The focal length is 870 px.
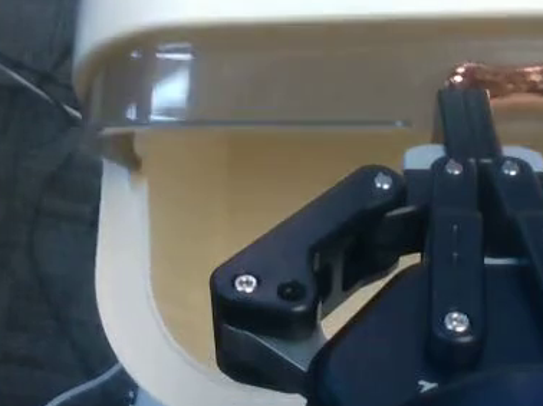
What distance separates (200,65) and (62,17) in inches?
50.23

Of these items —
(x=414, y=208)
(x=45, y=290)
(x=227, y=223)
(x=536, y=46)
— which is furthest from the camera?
(x=45, y=290)

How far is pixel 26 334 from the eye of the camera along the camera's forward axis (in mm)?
1393

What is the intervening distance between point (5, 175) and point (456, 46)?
1.293 m

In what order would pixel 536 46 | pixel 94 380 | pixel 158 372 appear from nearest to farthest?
pixel 536 46 < pixel 158 372 < pixel 94 380

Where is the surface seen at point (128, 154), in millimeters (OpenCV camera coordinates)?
(-61, -21, 382)

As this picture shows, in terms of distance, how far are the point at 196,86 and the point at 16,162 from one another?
1244 mm

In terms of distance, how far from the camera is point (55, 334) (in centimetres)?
138.4

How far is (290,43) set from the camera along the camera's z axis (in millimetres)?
273

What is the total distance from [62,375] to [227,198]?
93.7 cm

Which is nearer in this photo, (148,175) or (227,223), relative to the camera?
(148,175)

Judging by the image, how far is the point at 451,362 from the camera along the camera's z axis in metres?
0.140

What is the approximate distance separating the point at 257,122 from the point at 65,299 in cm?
116.8

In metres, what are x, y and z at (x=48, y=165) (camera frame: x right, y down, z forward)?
(-0.357, -0.058, 1.457)

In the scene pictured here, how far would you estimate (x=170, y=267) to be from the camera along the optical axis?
1.349ft

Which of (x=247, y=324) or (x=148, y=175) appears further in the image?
(x=148, y=175)

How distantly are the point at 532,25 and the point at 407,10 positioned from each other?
37 millimetres

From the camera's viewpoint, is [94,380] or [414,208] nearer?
[414,208]

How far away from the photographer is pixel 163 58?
0.284 m

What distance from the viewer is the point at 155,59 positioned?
285 mm

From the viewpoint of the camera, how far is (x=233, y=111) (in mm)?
286

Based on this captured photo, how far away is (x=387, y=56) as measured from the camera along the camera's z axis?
27.0cm

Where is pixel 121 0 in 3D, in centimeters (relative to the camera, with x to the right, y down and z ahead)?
(-4.7, -6.4, 28.9)
